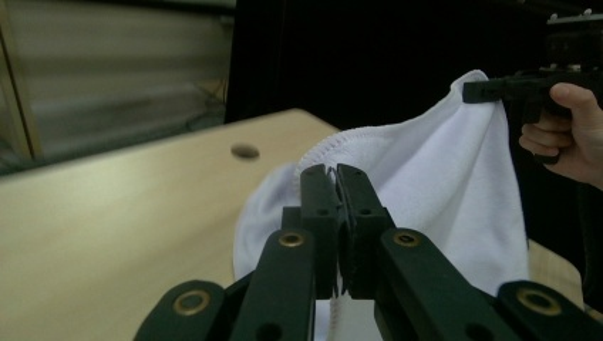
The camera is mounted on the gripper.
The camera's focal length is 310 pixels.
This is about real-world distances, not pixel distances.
Quick check: how far is the spot at (x=204, y=257) from the spot at (x=199, y=250)?
Answer: 1.1 cm
what depth is the spot at (x=123, y=169) at
Answer: 40.8 cm
Can you measure the spot at (x=167, y=30) to the spot at (x=251, y=176)?
Answer: 134.0 cm
What's the distance to the spot at (x=60, y=135) from the camera position?
Answer: 147.2 cm
quick check: the spot at (x=167, y=30) or the spot at (x=199, y=250) closer to cam?
Answer: the spot at (x=199, y=250)
